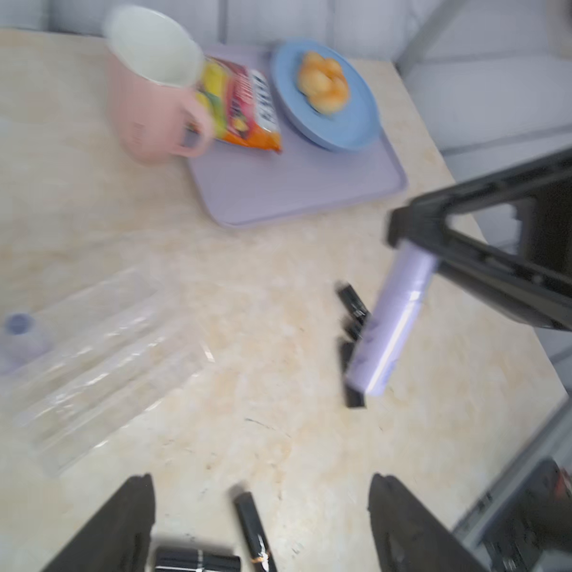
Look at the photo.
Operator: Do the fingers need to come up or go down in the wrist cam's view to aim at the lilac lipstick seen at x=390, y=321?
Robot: Up
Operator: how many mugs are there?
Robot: just one
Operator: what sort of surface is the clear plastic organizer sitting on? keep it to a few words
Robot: a beige, marble-look tabletop
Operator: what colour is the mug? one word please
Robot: pink
